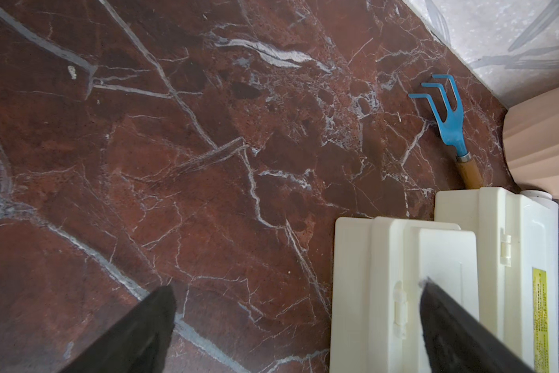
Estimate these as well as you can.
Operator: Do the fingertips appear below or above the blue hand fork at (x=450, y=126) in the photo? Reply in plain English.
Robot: The fingertips appear below the blue hand fork at (x=450, y=126) in the photo.
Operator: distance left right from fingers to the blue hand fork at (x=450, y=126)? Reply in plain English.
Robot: The lateral shift required before the jaws line up with the blue hand fork at (x=450, y=126) is 20.8 cm to the right.
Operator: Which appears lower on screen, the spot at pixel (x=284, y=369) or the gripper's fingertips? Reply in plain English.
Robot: In the picture, the spot at pixel (x=284, y=369) appears lower than the gripper's fingertips.
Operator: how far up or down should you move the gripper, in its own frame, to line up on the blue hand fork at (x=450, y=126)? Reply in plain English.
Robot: For the arm to point straight at the blue hand fork at (x=450, y=126), its up/down shift in the tool frame is 4.7 cm down.
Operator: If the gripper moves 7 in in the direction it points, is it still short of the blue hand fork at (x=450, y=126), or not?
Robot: Yes
